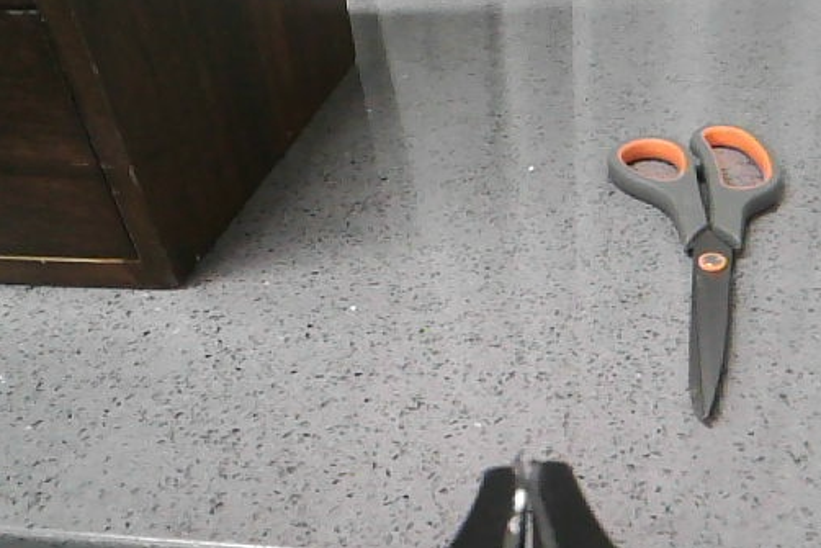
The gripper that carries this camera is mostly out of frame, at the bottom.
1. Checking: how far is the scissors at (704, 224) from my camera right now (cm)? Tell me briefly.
Roughly 33.9 cm from the viewpoint.
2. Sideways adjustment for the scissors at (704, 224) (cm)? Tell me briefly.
7.8 cm to the right, more or less.
